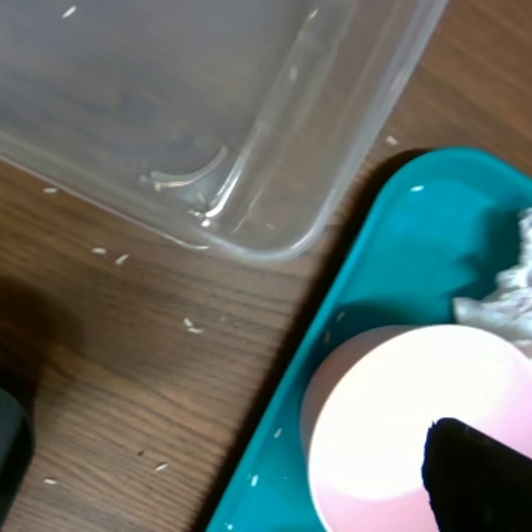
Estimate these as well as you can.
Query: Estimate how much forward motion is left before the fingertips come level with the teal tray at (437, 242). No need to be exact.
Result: 16 cm
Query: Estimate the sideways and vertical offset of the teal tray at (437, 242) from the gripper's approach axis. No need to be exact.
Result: Right 13 cm, down 3 cm
